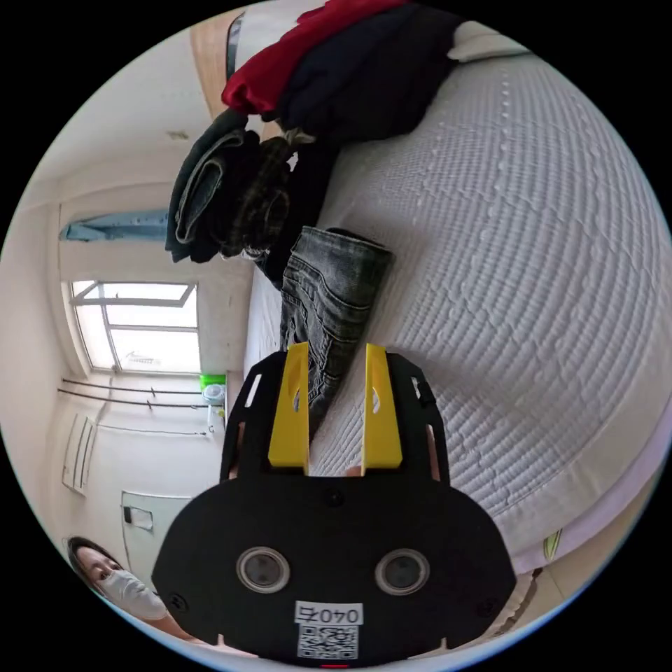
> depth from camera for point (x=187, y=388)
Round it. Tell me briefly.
220 cm, roughly.
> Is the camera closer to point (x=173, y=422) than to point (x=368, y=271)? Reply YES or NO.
NO
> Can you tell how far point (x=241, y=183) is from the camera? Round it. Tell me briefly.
26 cm from the camera.
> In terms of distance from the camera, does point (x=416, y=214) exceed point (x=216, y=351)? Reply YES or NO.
NO
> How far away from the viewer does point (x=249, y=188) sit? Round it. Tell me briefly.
27 cm.
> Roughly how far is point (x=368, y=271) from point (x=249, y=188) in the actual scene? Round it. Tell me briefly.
Straight line: 30 cm.
